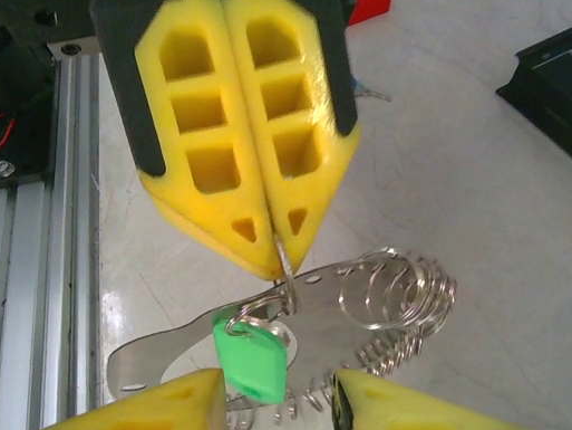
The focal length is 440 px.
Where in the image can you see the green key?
(250, 363)

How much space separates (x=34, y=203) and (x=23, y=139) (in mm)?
60

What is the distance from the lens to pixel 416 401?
0.075 metres

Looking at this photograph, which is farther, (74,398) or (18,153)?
(18,153)

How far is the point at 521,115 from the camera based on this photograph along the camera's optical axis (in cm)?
38.7

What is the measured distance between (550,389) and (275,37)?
0.922 feet

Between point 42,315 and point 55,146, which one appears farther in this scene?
point 55,146

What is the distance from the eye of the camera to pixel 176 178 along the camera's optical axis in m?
0.092

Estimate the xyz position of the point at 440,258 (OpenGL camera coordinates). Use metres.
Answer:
(0.111, -0.031, -0.317)

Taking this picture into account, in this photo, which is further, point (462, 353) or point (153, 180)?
point (462, 353)

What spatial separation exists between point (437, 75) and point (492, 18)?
10.8cm

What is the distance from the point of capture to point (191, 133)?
9.2 centimetres

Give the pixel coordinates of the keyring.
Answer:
[389, 294]

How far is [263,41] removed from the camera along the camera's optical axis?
0.098 m

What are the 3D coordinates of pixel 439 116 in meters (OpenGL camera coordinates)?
(0.134, 0.085, -0.386)

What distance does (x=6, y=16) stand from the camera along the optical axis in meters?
0.104

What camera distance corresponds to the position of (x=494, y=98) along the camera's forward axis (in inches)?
15.65

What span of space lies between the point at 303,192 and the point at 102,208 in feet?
0.926

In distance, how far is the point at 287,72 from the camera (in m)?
0.095
